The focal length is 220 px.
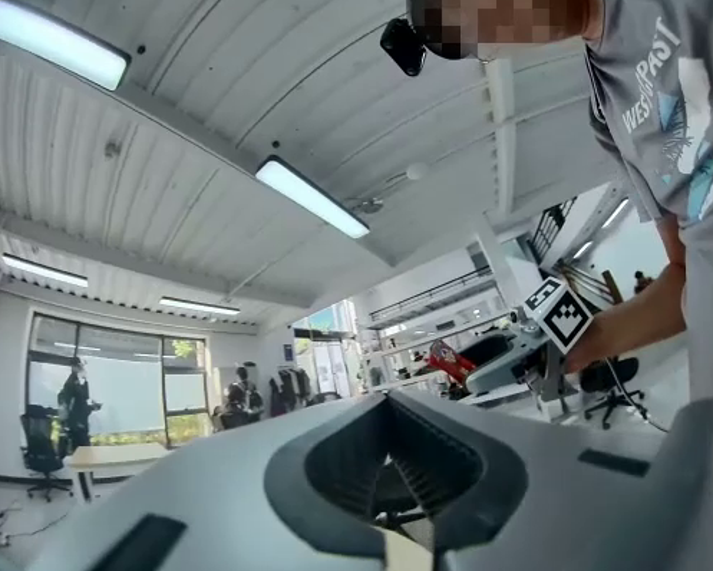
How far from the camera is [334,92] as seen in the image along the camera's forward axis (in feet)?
4.351

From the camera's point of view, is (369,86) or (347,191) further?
(347,191)

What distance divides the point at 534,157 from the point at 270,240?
3692 mm

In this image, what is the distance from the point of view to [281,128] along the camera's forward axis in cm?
152.0

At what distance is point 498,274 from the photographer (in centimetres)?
275.8

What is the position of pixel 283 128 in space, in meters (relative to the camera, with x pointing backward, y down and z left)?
(-1.520, -1.263, 0.626)

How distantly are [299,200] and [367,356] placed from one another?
2314mm

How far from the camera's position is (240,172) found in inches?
59.46

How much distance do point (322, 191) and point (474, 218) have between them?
8.956ft

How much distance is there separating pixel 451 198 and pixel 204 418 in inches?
248.58

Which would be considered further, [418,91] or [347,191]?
[347,191]

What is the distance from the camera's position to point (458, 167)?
218.3cm

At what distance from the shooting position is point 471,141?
1.842 meters

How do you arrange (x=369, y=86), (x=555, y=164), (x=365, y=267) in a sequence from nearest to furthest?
(x=369, y=86)
(x=555, y=164)
(x=365, y=267)

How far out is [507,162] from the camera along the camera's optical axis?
1996 millimetres

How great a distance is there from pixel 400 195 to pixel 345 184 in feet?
2.402

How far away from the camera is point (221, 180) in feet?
5.938

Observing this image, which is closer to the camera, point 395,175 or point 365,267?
point 395,175

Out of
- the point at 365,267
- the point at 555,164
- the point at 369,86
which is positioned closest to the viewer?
the point at 369,86

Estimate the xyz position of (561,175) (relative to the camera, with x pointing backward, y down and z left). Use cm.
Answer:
(-232.8, -181.1, -322.3)

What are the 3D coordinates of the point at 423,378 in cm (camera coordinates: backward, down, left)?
(-261.9, 122.8, -86.3)

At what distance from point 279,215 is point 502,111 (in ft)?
8.486

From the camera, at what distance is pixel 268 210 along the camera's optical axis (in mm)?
2320
